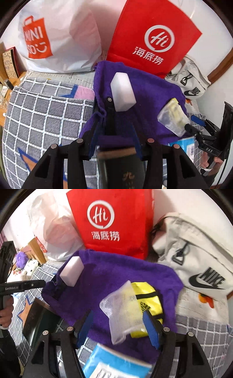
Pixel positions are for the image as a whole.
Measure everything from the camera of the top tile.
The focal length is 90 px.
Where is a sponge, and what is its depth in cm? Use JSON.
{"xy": [123, 93], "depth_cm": 17.7}
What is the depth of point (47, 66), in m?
0.162
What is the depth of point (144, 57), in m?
0.229
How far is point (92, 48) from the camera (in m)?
0.184
